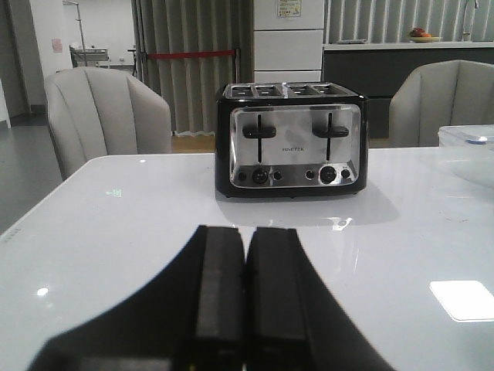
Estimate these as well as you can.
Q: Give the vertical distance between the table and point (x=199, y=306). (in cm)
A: 21.1 centimeters
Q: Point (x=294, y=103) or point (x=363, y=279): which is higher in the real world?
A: point (x=294, y=103)
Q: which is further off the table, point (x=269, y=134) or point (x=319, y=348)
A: point (x=319, y=348)
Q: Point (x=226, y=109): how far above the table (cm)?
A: 15.9 centimeters
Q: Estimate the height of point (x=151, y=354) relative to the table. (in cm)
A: 21.7 centimeters
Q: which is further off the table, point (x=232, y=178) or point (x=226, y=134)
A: point (x=226, y=134)
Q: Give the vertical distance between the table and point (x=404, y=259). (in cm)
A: 0.0 centimeters
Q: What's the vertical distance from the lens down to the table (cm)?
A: 26.3 centimeters
